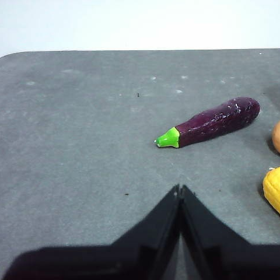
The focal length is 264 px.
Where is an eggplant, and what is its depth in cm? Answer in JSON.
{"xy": [213, 121], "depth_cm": 35.7}
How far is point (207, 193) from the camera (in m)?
0.286
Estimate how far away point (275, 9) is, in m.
0.688
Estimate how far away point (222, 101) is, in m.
0.470
